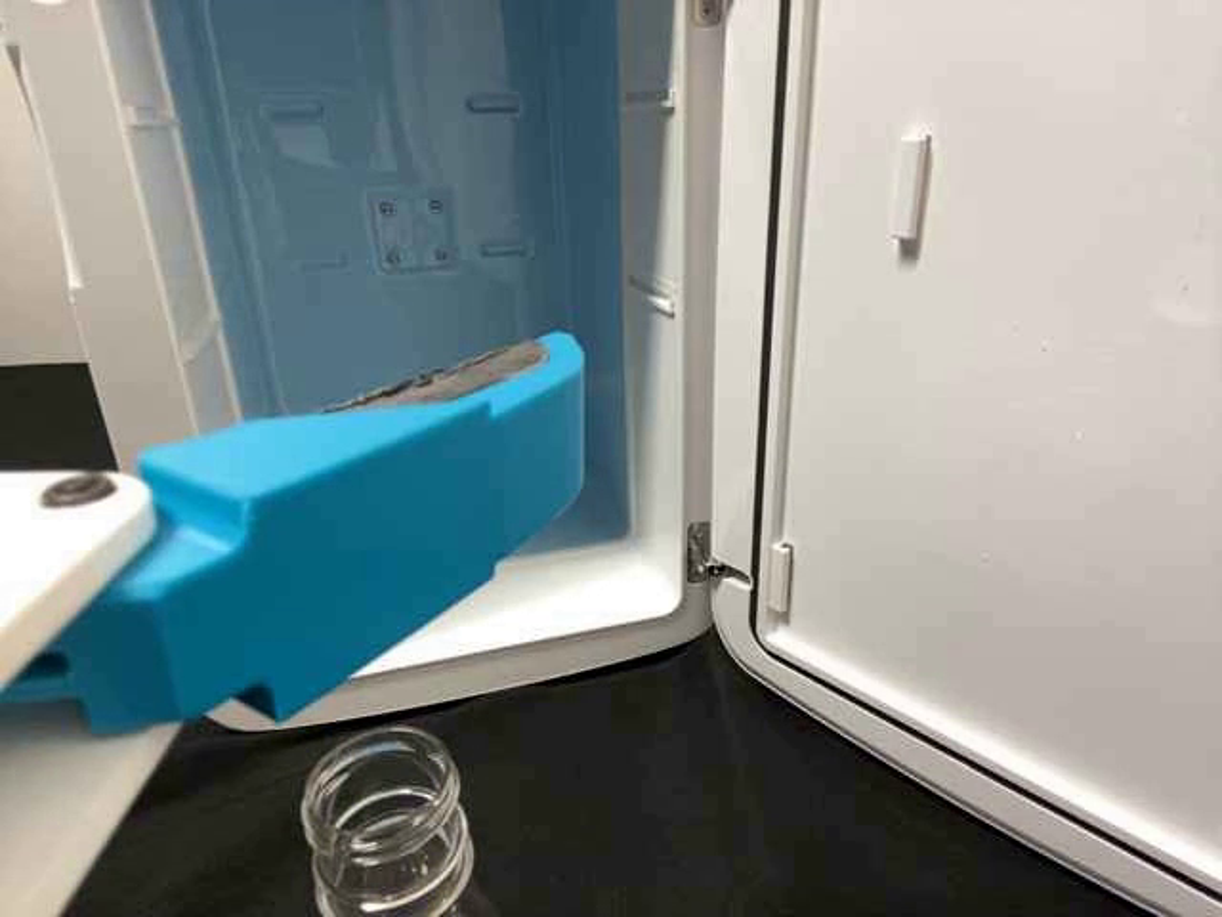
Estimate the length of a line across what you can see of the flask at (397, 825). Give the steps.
Real span ~ 3.7 cm
Edges: (305, 841), (467, 814)
Apparent span = sqrt((467 - 305)**2 + (841 - 814)**2) = 164 px
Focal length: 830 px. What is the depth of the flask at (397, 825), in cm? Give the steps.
Distance = focal length * real span / apparent span = 830 * 3.7 / 164 = 18.7 cm
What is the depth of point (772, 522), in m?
0.38
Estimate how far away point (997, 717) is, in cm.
32.0
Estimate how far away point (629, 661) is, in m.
0.44
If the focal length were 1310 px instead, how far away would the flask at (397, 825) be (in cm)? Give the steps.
Distance = focal length * real span / apparent span = 1310 * 3.7 / 164 = 29.6 cm
